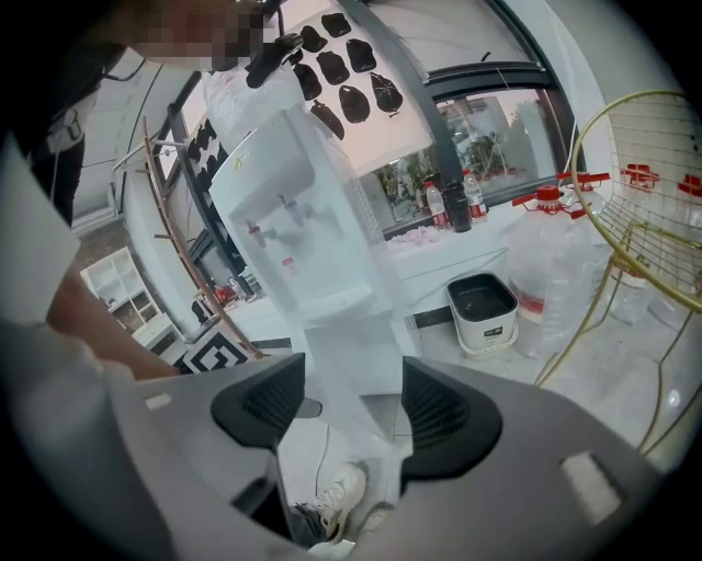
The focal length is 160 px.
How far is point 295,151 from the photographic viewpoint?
241mm

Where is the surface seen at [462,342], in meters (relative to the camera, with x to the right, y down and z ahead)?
(0.369, 0.218, 0.476)

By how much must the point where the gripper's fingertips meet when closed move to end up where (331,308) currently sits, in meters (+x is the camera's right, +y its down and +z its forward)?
(-0.037, 0.016, 0.254)

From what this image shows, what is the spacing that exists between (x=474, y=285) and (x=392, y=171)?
2.321 ft

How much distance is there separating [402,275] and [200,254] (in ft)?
6.625

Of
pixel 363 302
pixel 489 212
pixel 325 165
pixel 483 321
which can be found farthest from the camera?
pixel 489 212

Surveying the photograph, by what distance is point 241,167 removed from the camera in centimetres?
26.4

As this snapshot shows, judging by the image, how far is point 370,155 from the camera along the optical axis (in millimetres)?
764

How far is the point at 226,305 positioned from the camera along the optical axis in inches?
58.34

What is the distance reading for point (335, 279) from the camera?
0.378m

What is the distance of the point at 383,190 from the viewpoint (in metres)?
0.869

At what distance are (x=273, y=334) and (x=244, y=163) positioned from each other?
3.655ft

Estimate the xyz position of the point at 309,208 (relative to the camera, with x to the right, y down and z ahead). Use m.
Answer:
(-0.084, -0.138, 0.315)

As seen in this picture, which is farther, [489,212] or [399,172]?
[399,172]

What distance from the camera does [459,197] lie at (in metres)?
0.526

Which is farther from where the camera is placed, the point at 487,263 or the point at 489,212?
the point at 489,212

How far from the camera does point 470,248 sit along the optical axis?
552 millimetres

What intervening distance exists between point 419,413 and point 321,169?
0.326 meters

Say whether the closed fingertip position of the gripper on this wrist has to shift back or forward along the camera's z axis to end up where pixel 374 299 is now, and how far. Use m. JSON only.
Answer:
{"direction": "forward", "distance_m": 0.242}

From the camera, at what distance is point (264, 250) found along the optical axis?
0.378 meters

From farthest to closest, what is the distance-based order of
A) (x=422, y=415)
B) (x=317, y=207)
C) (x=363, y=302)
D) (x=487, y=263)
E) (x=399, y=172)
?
(x=399, y=172) > (x=487, y=263) > (x=363, y=302) > (x=317, y=207) > (x=422, y=415)

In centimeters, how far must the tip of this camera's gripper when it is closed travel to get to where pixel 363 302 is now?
24.0

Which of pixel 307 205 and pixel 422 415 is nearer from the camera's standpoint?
pixel 422 415

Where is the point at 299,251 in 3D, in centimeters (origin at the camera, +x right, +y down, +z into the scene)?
(-11.8, -5.9, 36.6)

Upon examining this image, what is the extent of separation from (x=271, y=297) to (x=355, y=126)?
3.034 ft

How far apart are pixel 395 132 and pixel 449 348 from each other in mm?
1053

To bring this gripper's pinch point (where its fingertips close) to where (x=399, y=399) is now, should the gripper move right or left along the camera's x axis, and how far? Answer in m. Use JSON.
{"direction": "right", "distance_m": 0.181}
